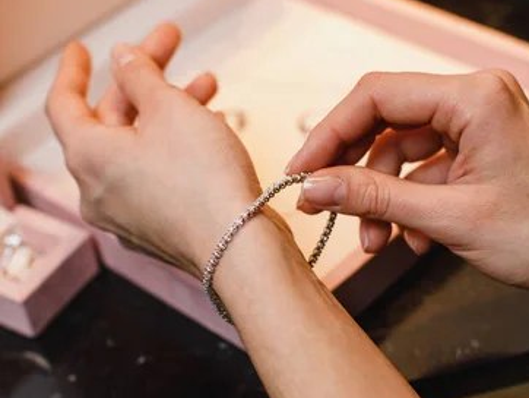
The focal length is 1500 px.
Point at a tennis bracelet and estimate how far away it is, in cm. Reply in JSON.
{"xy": [241, 224], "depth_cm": 65.9}
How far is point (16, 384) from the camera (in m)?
0.746
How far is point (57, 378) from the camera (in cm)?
74.8
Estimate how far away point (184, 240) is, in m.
0.672
